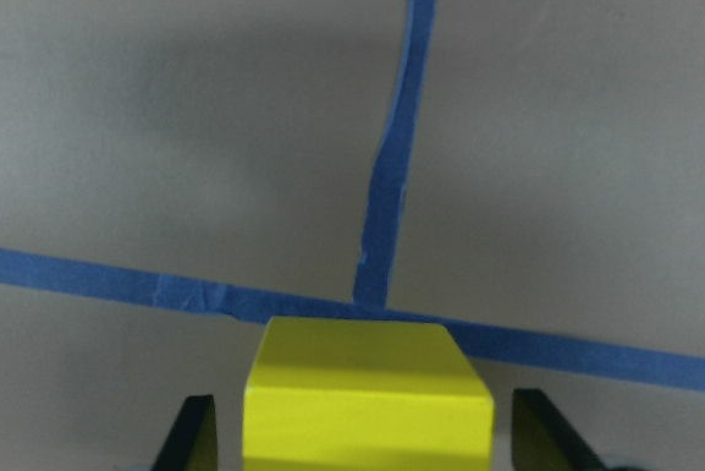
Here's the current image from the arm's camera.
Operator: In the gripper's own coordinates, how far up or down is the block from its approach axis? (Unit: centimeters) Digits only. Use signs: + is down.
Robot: -2.1
